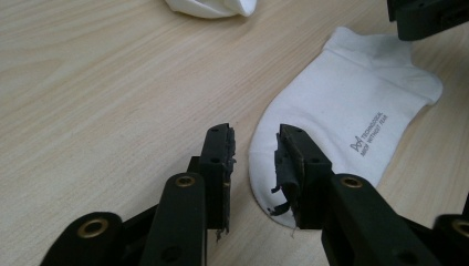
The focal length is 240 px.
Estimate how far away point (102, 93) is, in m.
0.142
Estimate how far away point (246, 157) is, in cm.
13.7
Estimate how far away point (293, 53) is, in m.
0.189
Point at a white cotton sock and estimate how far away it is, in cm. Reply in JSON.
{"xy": [354, 99], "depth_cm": 17.4}
